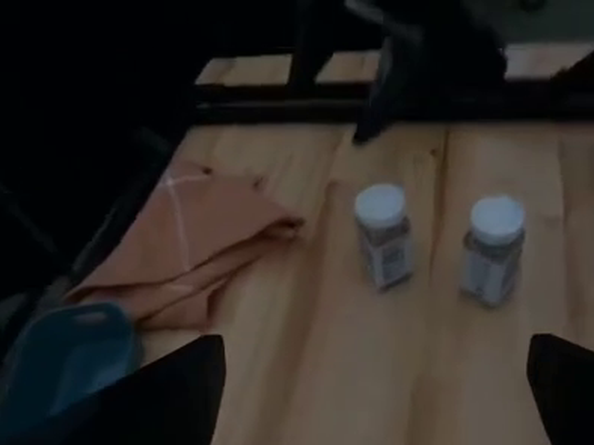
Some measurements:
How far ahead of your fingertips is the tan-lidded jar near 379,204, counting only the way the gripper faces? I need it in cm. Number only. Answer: 33.9
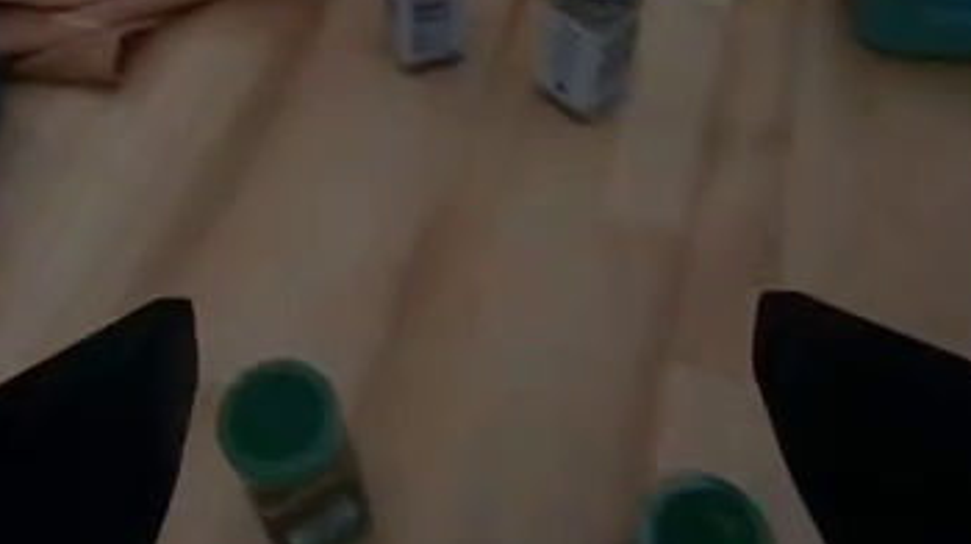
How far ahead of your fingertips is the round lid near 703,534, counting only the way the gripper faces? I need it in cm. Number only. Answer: 13.6
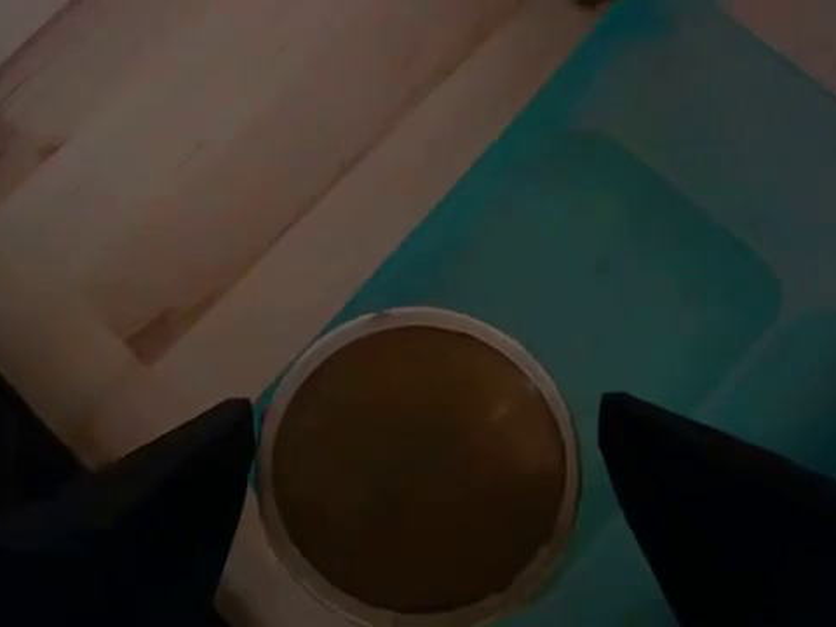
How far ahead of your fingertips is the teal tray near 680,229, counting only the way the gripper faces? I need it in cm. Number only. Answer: 12.5
